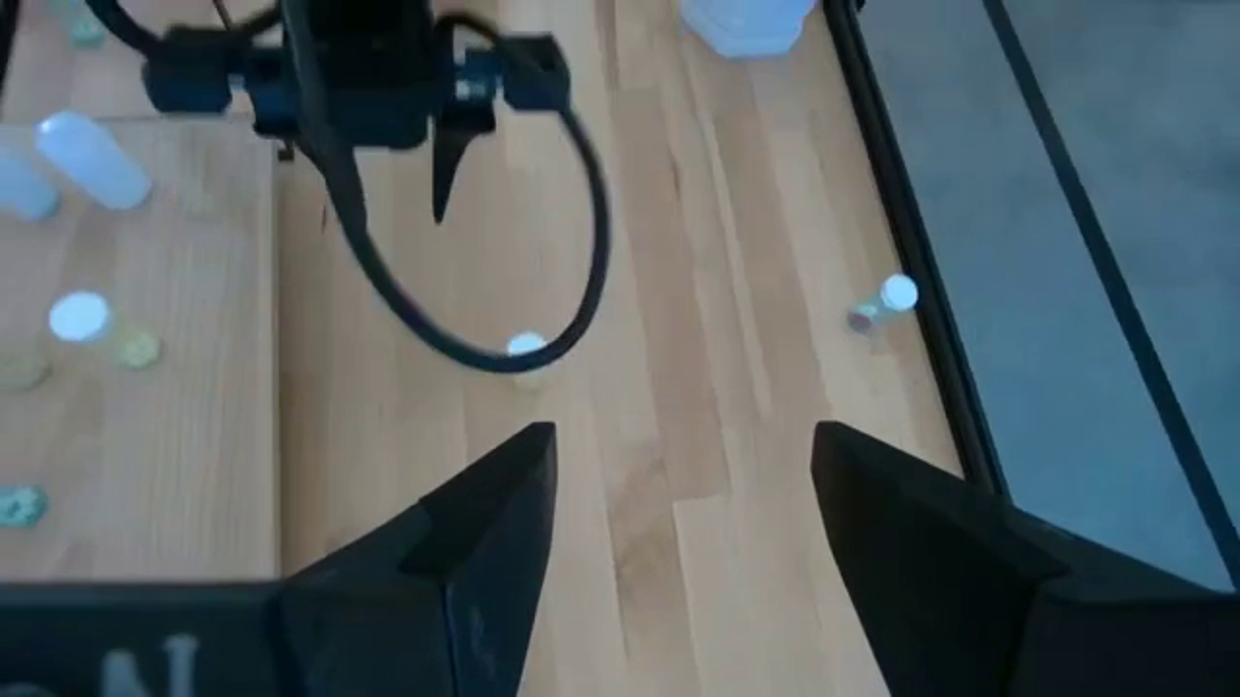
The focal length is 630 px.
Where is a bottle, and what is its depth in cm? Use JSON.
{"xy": [74, 142], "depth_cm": 36.2}
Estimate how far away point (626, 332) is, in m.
0.49
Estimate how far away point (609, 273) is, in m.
0.51
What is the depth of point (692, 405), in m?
0.48
